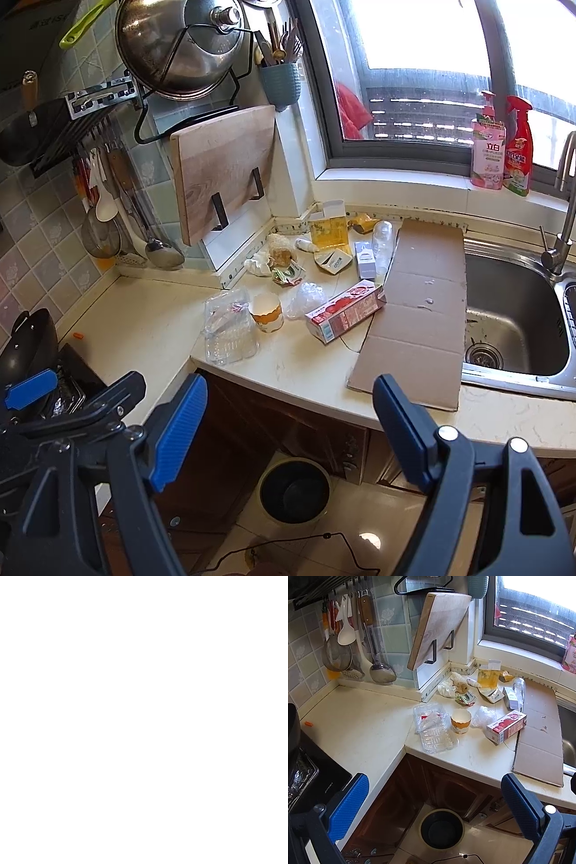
**What distance is the paper cup at (460, 724) from the camera at? Report lengths in centimetres.**
41.7 centimetres

**Is the small scraps at (464, 698) nearer to the point the photo was taken from than the point at (478, 735)? Yes or no?**
no

**Which object has the greater depth, the point at (544, 765) or the point at (546, 669)?**
the point at (546, 669)

**Tell me: the point at (513, 648) or the point at (422, 739), which is nearer the camera?**
the point at (422, 739)

**Please tell me the depth of the point at (379, 679) as seen from the camera. Report lengths in centimetres.**
54.7 centimetres

